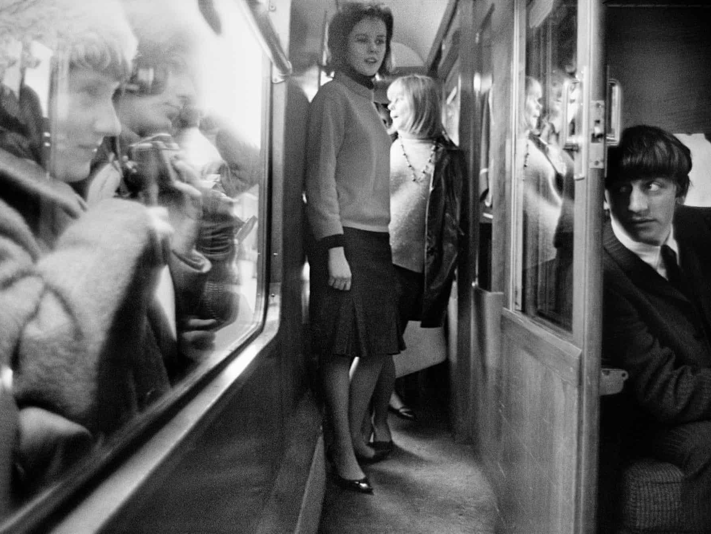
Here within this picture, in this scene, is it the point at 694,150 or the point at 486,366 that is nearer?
the point at 694,150

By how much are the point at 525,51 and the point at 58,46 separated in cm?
180

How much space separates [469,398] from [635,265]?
4.92ft

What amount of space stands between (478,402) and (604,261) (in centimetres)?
137

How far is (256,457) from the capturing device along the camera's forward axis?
149 cm

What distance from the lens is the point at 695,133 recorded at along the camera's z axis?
2.02 meters

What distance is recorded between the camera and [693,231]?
1.92 meters

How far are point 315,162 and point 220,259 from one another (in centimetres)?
107

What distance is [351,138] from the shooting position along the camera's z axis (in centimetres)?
233

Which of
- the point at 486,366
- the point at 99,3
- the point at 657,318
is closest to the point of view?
the point at 99,3

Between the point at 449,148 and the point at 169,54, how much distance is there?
7.70 ft

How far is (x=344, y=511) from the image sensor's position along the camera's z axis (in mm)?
2350

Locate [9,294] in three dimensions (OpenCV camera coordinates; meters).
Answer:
(-0.27, 0.02, 0.50)

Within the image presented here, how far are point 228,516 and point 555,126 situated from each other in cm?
129

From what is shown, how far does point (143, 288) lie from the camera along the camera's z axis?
0.76m

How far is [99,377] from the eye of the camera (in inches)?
25.6

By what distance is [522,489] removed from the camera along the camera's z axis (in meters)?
1.86

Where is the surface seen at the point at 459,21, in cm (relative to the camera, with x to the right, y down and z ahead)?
(57, -134, 348)

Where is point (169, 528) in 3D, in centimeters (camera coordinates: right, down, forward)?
(-23, 32, 78)

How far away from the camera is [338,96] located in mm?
2285

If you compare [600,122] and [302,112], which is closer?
[600,122]

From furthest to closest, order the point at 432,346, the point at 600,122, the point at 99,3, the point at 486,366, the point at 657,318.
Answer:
the point at 432,346 > the point at 486,366 > the point at 657,318 > the point at 600,122 > the point at 99,3

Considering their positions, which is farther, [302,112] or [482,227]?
[482,227]
